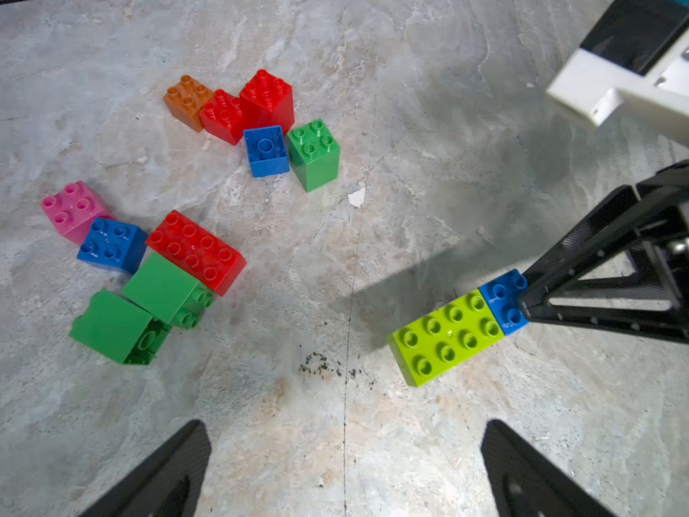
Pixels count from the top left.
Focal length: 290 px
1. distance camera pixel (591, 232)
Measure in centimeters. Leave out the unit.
17.2
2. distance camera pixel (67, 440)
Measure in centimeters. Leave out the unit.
18.6
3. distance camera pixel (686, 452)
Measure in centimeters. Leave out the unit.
22.0
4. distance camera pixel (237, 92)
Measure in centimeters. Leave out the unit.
29.0
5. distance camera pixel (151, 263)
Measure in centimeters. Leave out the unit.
19.6
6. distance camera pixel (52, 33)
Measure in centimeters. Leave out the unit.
29.1
